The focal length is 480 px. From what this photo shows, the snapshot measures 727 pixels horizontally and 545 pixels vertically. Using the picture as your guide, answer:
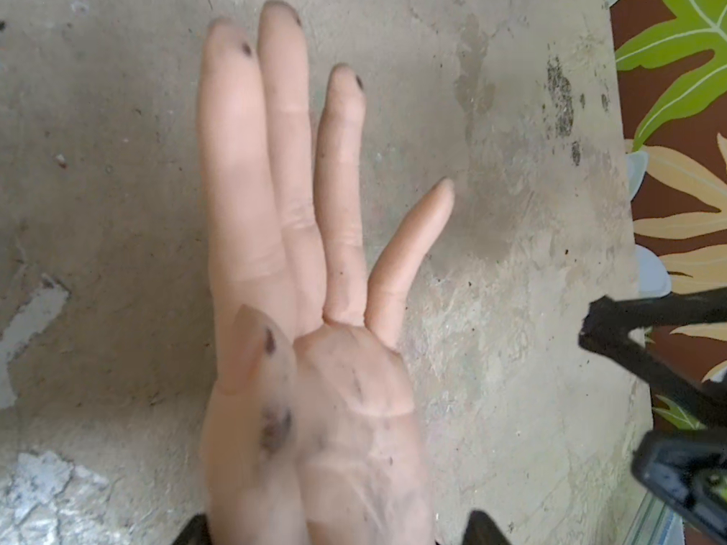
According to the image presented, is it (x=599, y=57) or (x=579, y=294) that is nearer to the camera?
(x=579, y=294)

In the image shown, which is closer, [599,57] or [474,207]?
[474,207]

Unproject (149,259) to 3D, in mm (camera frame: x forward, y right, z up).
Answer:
(142, -64, 4)

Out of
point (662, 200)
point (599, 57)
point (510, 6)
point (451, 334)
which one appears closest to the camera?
point (451, 334)

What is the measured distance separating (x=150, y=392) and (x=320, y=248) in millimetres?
66

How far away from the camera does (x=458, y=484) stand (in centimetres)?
25.9

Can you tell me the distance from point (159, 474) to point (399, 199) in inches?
5.78

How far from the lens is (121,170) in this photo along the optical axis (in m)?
0.137

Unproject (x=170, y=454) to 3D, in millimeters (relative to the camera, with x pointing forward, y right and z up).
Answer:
(145, -59, -52)

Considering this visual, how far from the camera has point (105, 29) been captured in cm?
13.5

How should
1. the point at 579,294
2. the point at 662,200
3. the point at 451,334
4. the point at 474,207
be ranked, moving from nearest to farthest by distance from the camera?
the point at 451,334 → the point at 474,207 → the point at 579,294 → the point at 662,200

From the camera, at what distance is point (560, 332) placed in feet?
1.192

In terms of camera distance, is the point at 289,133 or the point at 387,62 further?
the point at 387,62

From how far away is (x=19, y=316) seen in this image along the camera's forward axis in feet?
0.387

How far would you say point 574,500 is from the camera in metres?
0.372

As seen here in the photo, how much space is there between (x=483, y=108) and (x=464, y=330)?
12.5cm

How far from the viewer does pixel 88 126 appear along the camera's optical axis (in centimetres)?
13.1

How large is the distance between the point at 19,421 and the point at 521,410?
0.906 ft

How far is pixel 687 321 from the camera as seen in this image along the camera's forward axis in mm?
188

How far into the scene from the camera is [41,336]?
4.78 inches

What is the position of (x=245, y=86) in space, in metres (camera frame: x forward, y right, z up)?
(0.098, -0.024, 0.036)

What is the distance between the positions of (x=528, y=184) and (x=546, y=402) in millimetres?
142

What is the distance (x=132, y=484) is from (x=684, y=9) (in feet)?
2.047
